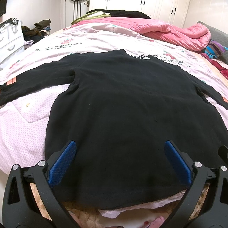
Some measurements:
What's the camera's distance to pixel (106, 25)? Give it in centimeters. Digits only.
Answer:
54.9
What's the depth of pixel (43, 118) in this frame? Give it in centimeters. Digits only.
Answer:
17.4
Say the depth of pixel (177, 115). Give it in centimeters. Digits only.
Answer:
19.8
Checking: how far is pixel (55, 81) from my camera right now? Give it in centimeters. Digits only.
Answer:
23.2
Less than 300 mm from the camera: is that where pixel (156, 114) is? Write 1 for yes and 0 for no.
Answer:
1
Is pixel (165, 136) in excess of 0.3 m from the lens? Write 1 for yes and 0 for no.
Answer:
0
